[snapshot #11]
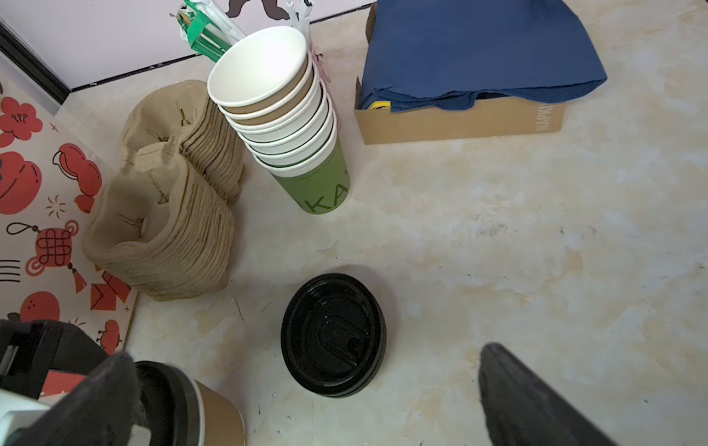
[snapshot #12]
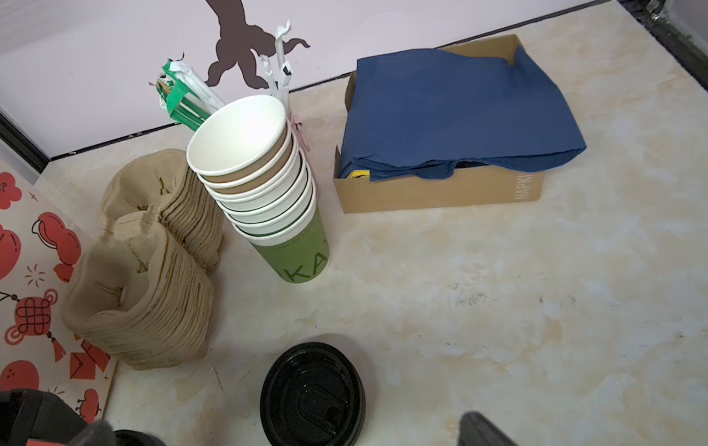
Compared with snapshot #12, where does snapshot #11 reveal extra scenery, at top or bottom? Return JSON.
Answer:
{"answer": "bottom"}
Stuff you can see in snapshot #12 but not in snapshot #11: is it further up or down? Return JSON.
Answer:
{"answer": "up"}
